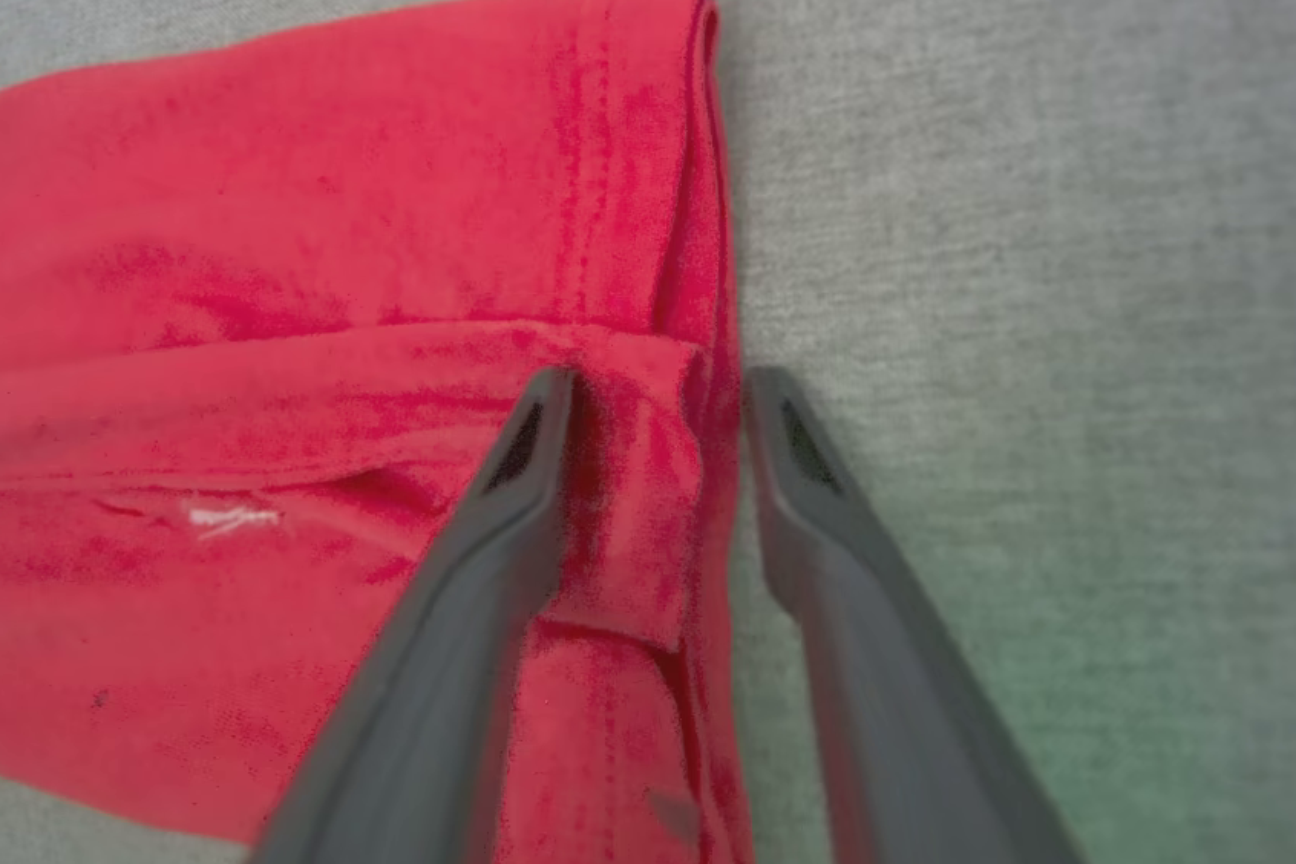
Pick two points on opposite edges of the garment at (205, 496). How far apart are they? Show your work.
Actual size ≈ 14.4 cm
Endpoints: (195, 54), (213, 833)
Size in the image = √((213 - 195)² + (833 - 54)²) = 779 px
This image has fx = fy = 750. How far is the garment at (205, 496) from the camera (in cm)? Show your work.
Depth = focal length · actual size / size in the image = 750 · 14.4 / 779 = 13.9 cm
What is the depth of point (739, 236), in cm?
10.8
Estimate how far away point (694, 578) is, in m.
0.105
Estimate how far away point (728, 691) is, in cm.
10.5
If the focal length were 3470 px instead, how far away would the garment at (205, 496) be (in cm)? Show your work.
Depth = focal length · actual size / size in the image = 3470 · 14.4 / 779 = 64.1 cm
